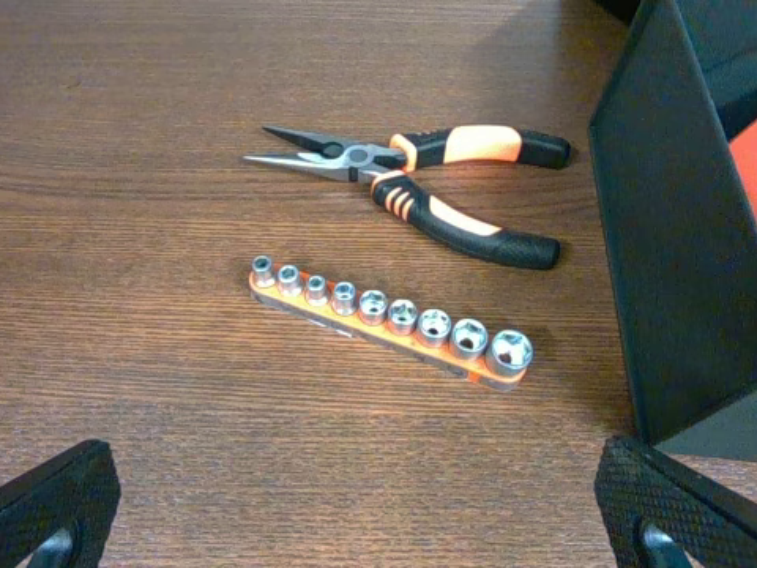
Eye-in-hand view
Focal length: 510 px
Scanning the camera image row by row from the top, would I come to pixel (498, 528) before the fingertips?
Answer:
no
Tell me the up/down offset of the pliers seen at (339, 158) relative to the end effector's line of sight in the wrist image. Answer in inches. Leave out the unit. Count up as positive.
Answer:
0.6
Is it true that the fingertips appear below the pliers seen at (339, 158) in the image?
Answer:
yes
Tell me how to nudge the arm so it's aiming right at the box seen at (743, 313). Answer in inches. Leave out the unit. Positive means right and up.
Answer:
(4.2, 0.1)
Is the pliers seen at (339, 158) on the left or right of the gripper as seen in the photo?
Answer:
left
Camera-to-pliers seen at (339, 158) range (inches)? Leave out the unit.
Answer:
10.3
